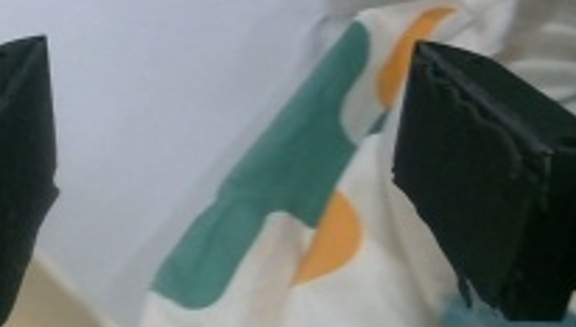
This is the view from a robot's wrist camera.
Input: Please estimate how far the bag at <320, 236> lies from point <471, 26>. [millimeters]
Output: around 121 mm
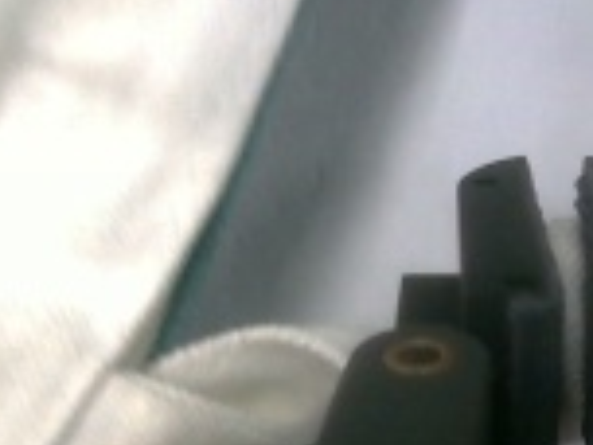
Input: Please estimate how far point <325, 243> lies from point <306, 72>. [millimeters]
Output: around 31 mm
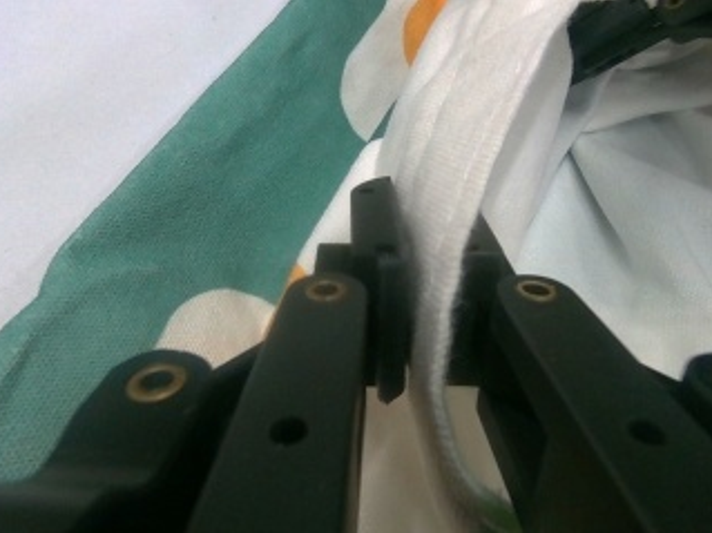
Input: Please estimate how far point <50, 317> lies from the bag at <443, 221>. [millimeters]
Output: around 81 mm
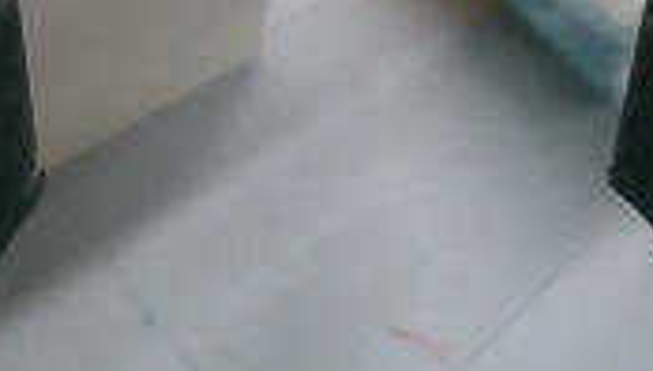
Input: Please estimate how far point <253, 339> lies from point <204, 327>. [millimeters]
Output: around 10 mm
